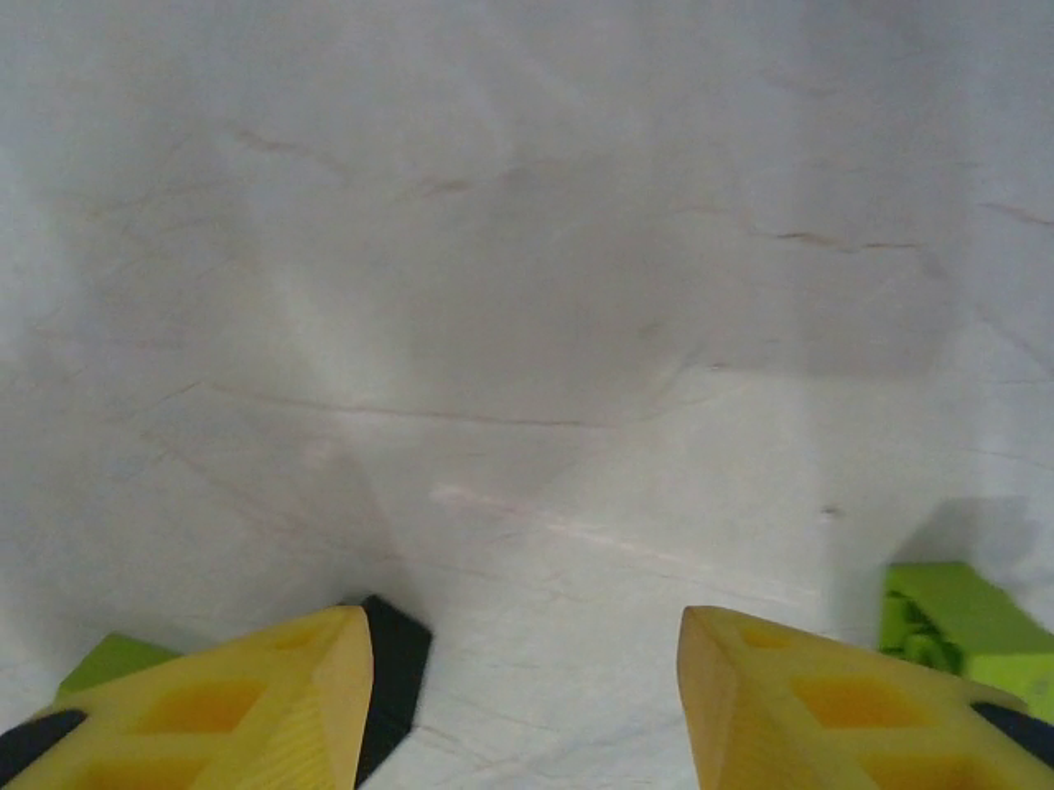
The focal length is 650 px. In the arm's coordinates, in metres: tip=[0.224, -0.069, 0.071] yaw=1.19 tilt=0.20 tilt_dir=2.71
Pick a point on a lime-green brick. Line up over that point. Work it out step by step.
Lime-green brick: pixel (949, 621)
Going straight down, the gripper lands at: (518, 488)
Gap right in the image ≈ 0.088 m
Gap up in the image ≈ -0.021 m
Image right, in the arm's axes = (cos(yaw), sin(yaw)) = (cos(1.19), sin(1.19)) = (0.372, 0.928)
Image up, in the arm's axes = (-sin(yaw), cos(yaw)) = (-0.928, 0.372)
Move = gap right × image right + gap up × image up = 0.088 × (0.372, 0.928) + (-0.021) × (-0.928, 0.372) = (0.052, 0.074) m
Goal = tip + move = (0.224, -0.069) + (0.052, 0.074) = (0.276, 0.005) m
Length of the move = √(0.052² + 0.074²) = 0.090 m
Lined up before the move (within 0.02 m)? 0.090 ≥ 0.02, so no
